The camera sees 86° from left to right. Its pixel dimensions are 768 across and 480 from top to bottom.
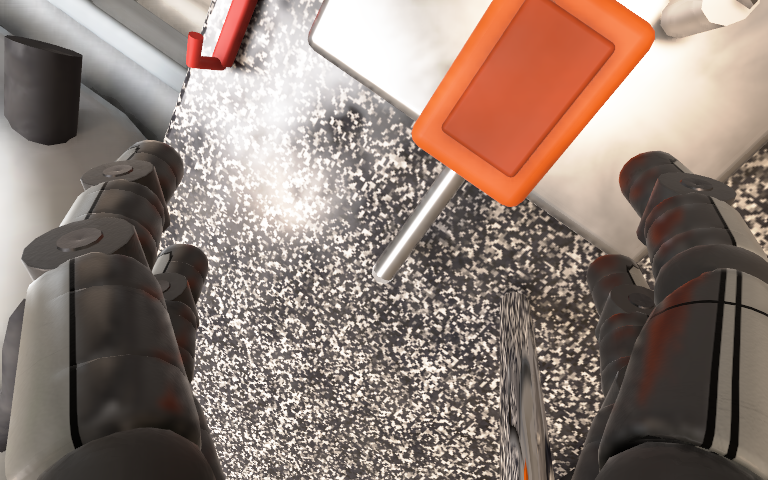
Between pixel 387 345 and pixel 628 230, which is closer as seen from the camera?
pixel 628 230

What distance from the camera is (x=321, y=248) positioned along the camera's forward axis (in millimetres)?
446

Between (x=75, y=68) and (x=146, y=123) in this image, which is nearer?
(x=75, y=68)

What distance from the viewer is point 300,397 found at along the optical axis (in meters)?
0.527

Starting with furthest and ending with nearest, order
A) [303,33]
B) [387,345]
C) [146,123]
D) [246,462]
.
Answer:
[246,462]
[146,123]
[387,345]
[303,33]

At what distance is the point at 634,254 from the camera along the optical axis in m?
0.319

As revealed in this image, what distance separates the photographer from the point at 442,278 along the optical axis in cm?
42.1

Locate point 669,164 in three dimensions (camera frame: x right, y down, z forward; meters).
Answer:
(0.076, -0.020, 0.111)

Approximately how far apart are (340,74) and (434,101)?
20.2 centimetres

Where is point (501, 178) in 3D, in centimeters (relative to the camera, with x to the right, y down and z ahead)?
(5.9, -3.1, 20.8)

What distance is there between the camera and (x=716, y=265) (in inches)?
2.81

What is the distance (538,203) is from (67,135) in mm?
441

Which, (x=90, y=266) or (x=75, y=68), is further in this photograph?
(x=75, y=68)

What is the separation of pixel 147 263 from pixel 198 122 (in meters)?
0.399

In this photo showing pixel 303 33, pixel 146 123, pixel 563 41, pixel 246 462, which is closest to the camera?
pixel 563 41

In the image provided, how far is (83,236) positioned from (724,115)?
354mm

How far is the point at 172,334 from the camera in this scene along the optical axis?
0.217 feet

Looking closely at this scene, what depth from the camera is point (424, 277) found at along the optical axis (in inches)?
16.78

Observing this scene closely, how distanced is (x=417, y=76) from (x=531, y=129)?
14.9 centimetres

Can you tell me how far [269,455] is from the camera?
58.0 centimetres

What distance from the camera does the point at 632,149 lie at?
0.295m

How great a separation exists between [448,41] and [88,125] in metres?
0.380

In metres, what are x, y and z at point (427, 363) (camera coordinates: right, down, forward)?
(0.048, 0.137, 0.461)
